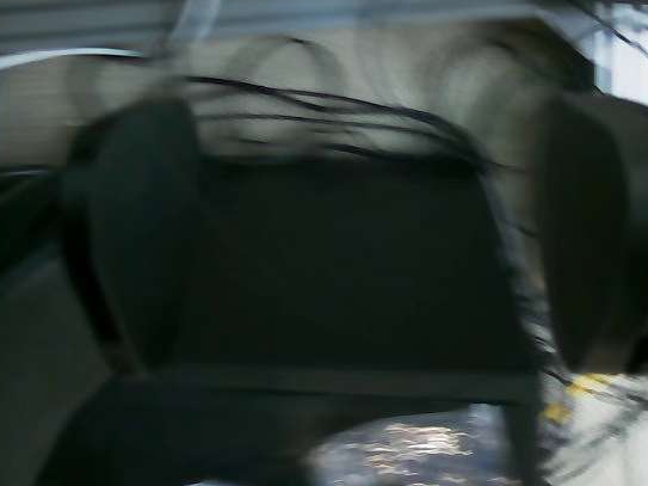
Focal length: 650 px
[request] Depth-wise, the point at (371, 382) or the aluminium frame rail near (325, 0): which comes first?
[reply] The point at (371, 382).
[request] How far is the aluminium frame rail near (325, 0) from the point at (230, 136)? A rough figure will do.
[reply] approx 21 centimetres
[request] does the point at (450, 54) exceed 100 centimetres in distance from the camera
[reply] No
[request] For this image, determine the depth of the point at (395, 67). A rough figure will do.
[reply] 75 centimetres, roughly.
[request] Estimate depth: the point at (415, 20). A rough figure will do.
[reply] Close to 73 centimetres.
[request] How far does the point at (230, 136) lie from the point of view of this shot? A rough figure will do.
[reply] About 82 centimetres from the camera.
